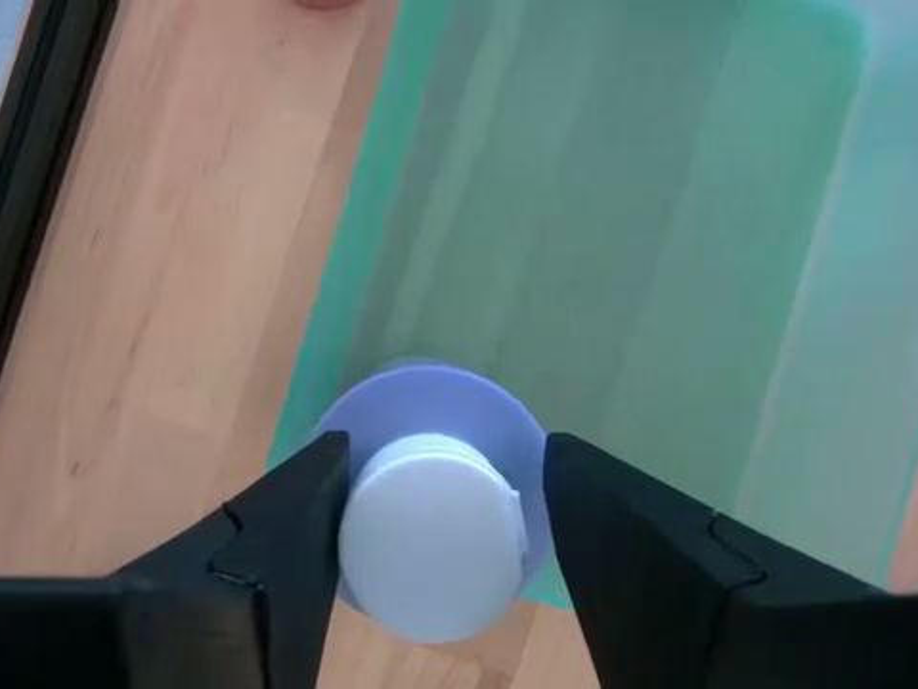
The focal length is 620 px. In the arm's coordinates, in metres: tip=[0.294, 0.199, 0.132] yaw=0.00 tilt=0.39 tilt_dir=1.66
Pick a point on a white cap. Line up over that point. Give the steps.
White cap: pixel (431, 527)
Going straight down, the gripper lands at: (445, 458)
Gap right in the picture ≈ -0.003 m
Gap up in the picture ≈ -0.008 m
Picture right, in the arm's axes = (cos(yaw), sin(yaw)) = (cos(0.00), sin(0.00)) = (1.000, 0.000)
Picture up, in the arm's axes = (-sin(yaw), cos(yaw)) = (0.000, 1.000)
Move = gap right × picture right + gap up × picture up = -0.003 × (1.000, 0.000) + (-0.008) × (0.000, 1.000) = (-0.003, -0.008) m
New position = tip + move = (0.294, 0.199) + (-0.003, -0.008) = (0.291, 0.191) m
Length of the move = √((-0.003)² + (-0.008)²) = 0.009 m
Already lined up (within 0.02 m)? 0.009 < 0.02, so yes
